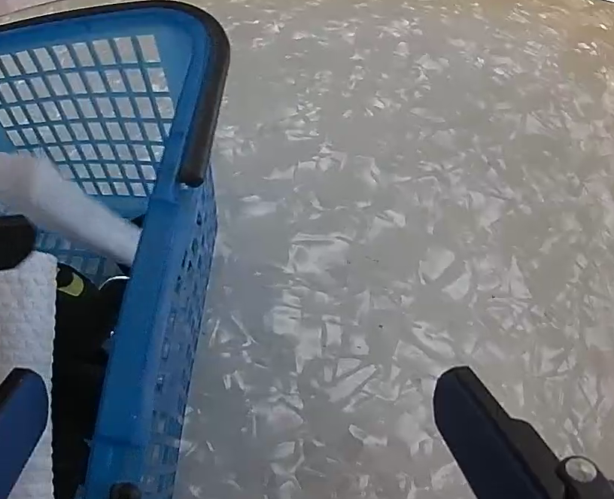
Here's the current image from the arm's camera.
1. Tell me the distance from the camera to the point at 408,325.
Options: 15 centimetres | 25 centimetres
25 centimetres
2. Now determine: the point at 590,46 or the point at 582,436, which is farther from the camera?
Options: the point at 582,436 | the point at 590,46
the point at 590,46
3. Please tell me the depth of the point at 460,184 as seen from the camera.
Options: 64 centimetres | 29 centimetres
29 centimetres
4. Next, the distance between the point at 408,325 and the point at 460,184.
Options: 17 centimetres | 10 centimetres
10 centimetres
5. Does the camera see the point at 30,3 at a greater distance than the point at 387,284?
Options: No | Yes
Yes
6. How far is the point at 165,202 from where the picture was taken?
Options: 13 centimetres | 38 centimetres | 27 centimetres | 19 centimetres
13 centimetres
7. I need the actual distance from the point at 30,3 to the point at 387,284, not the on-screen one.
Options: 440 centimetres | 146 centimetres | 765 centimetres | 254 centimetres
146 centimetres
